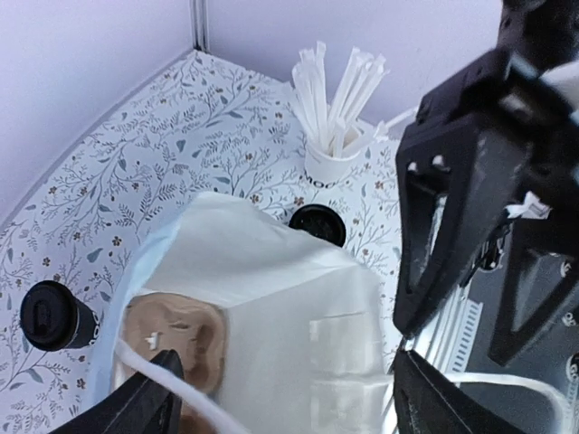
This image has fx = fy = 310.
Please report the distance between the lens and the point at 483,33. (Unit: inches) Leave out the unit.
16.3
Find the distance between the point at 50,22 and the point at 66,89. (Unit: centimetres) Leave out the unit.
14.5
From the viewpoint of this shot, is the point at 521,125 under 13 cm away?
Yes.
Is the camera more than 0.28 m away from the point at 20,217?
Yes.
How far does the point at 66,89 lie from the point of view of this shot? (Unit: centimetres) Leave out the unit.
45.8
